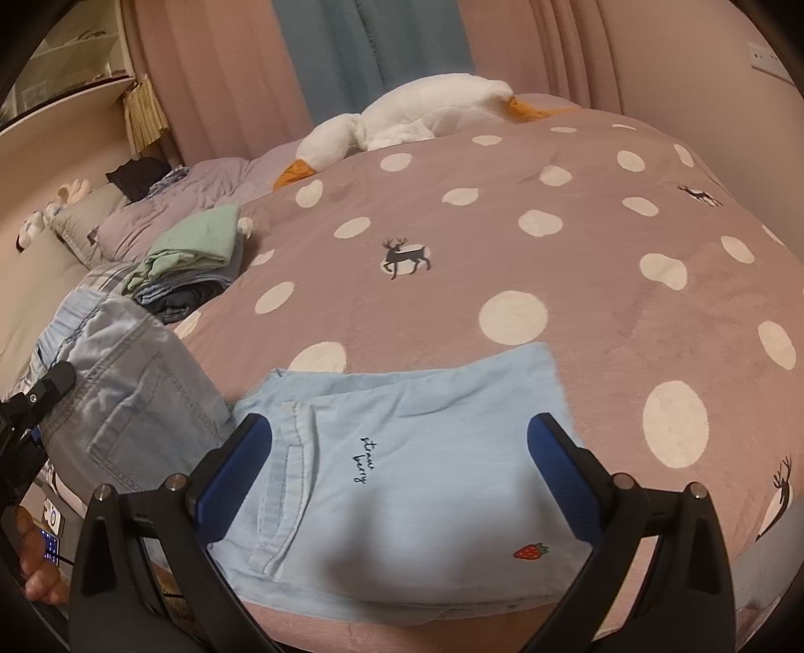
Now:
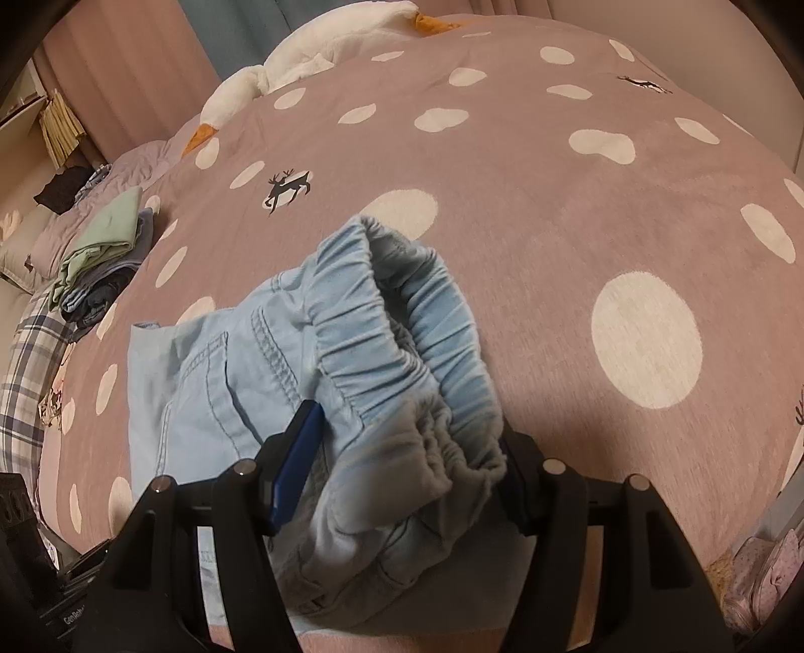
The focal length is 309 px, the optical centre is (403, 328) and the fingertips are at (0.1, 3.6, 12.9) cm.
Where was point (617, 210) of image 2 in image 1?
[668, 330]
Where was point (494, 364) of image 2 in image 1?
[585, 433]
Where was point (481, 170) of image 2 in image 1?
[577, 284]
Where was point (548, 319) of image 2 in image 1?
[619, 407]
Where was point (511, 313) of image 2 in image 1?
[597, 402]
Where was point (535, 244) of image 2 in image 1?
[614, 354]
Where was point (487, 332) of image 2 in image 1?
[582, 412]
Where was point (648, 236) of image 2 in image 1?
[686, 352]
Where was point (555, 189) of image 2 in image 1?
[628, 309]
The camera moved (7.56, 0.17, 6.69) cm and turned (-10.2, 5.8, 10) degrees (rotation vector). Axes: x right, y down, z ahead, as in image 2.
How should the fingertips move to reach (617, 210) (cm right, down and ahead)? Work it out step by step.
Match in image 1: (668, 330)
Lens distortion: too large to triangulate
Estimated depth ~ 15.7 cm
Right of the camera ~ 14.2 cm
Down from the camera ~ -7.8 cm
Offset = (right, down, depth) - fingertips = (14.2, -7.8, 15.7) - (0.1, 3.6, 12.9) = (14.1, -11.4, 2.8) cm
Between the fingers? no
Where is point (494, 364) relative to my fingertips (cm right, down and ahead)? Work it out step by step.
Match in image 1: (585, 433)
Lens distortion: too large to triangulate
Estimated depth ~ 13.5 cm
Right of the camera = (x - centre x) * depth / focal length = (494 - 403) * 13.5 / 309 = 4.0 cm
Down from the camera = (y - centre y) * depth / focal length = (364 - 328) * 13.5 / 309 = 1.6 cm
Offset = (right, down, depth) - fingertips = (4.0, 1.6, 13.5) - (0.1, 3.6, 12.9) = (3.9, -2.0, 0.6) cm
Between the fingers? no
